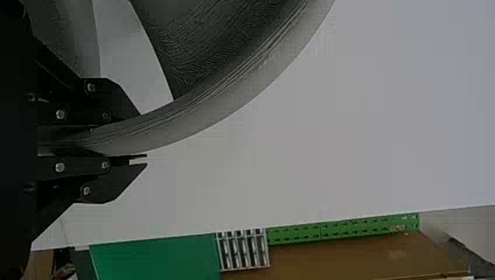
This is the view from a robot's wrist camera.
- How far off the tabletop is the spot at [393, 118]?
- 0.000m
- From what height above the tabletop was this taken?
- 0.298m
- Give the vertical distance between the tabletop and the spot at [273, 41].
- 0.196m
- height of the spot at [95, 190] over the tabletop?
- 0.194m
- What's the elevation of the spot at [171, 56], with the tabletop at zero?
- 0.170m
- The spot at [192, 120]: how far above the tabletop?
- 0.196m
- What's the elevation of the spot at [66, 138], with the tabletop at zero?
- 0.197m
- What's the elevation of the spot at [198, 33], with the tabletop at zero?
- 0.169m
